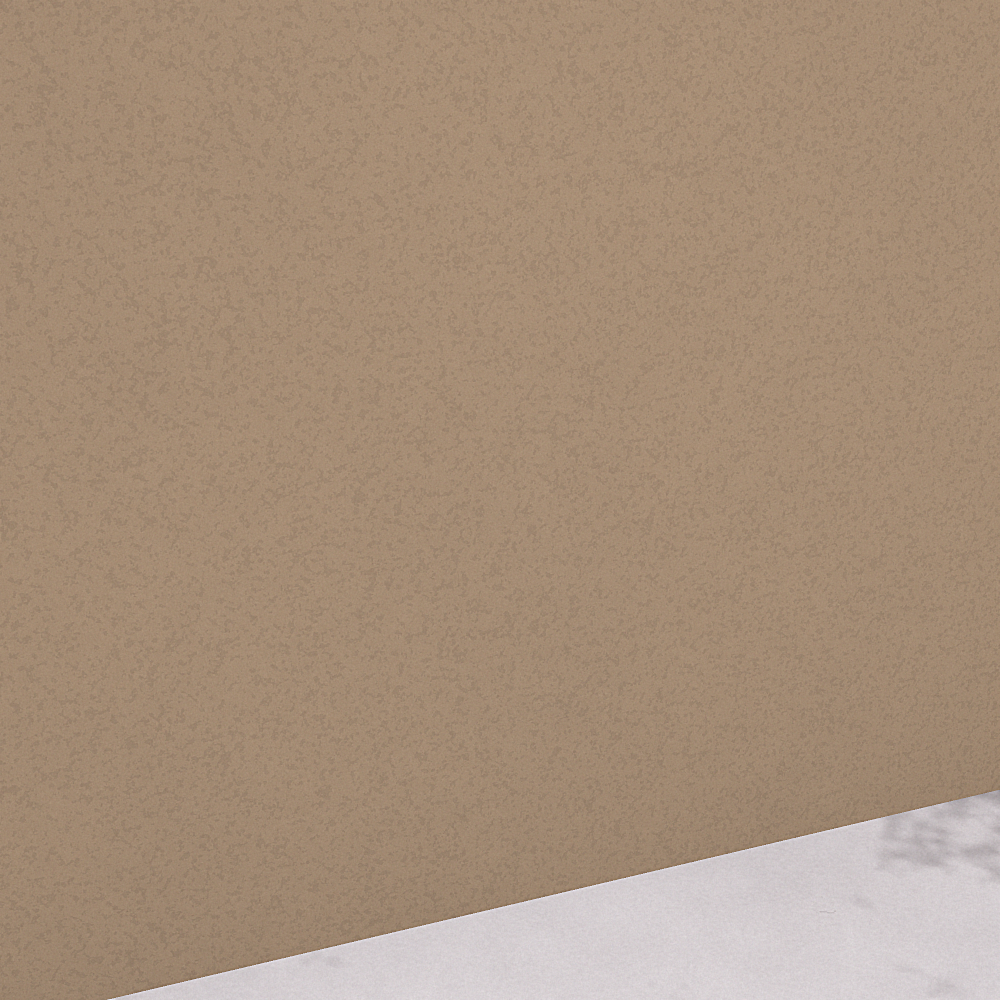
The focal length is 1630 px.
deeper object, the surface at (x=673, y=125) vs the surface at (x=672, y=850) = The surface at (x=672, y=850).
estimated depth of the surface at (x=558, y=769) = 22.7cm.
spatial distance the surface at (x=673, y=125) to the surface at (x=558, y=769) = 8.9cm.
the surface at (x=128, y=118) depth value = 17.4cm.
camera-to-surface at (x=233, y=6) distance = 17.4cm.
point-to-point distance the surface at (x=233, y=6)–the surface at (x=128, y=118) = 1.6cm.
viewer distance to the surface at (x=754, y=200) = 20.6cm.
